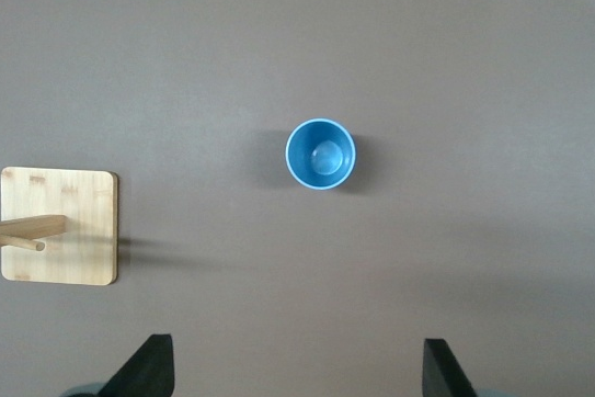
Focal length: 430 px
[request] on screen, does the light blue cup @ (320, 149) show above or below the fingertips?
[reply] Above.
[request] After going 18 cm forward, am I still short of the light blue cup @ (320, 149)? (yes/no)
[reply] Yes.
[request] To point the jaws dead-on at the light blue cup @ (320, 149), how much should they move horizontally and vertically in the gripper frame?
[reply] Right 0.3 cm, then up 9.5 cm.
